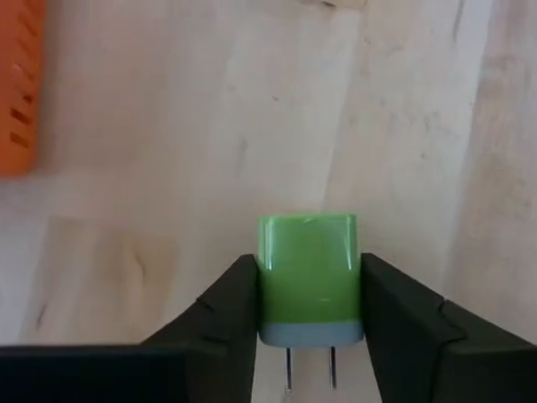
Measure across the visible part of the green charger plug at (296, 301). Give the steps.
True span ≈ 2.4 cm
Edge pixels: (261, 303), (359, 300)
Span in the image = √((359 − 261)² + (303 − 300)²) = 98 px
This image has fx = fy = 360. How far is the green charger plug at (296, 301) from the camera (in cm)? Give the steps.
Depth = focal length × true span / span in the image = 360 × 2.4 / 98 = 8.8 cm
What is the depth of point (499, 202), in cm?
12.2
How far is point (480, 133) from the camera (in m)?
0.123
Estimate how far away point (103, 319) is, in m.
0.114
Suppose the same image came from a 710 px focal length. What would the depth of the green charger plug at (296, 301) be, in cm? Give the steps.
Depth = focal length × true span / span in the image = 710 × 2.4 / 98 = 17.4 cm
